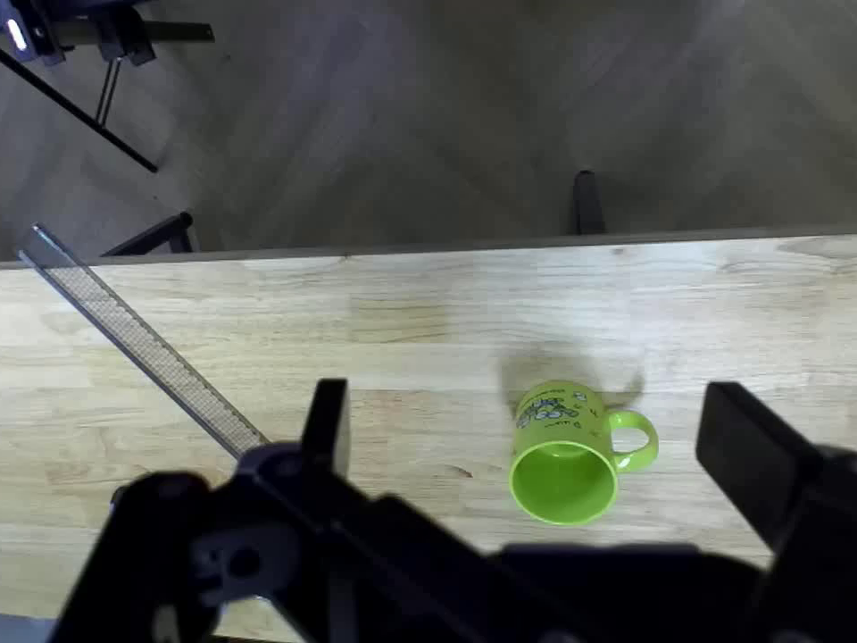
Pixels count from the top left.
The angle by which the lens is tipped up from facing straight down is 27 deg.
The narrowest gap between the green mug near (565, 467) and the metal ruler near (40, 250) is 269 mm.
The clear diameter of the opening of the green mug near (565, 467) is 81 mm.
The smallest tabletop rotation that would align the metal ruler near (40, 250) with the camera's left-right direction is 46 deg.
